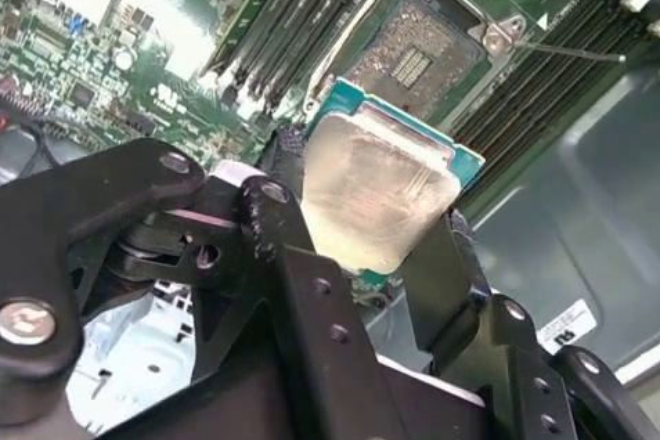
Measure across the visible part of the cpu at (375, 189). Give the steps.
Physical span ≈ 4.0 cm
Opposite edges: (305, 150), (432, 222)
Apparent span = √((432 - 305)² + (222 - 150)²) = 146 px
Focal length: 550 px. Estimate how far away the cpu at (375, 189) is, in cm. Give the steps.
Distance = focal length × physical span / apparent span = 550 × 4.0 / 146 = 15.1 cm
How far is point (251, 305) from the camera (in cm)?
9.4
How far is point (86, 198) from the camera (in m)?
0.084
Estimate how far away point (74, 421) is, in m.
0.063
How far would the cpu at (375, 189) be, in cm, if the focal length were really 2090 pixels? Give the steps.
Distance = focal length × physical span / apparent span = 2090 × 4.0 / 146 = 57.3 cm
